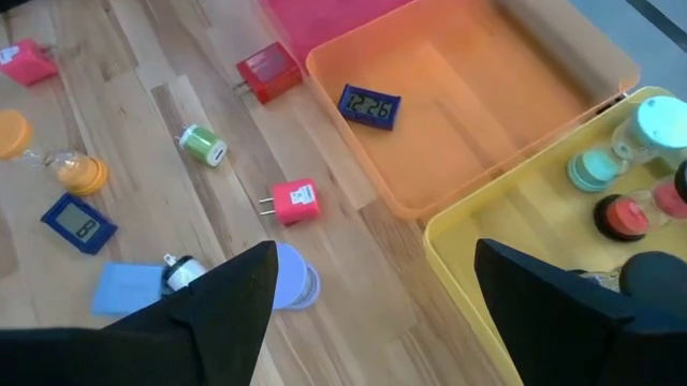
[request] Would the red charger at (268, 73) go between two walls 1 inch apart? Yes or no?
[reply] No.
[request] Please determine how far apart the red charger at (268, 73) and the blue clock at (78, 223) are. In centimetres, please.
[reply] 24.2
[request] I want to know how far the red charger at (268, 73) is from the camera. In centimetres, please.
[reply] 37.2
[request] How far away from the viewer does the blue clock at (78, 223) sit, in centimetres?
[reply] 33.8
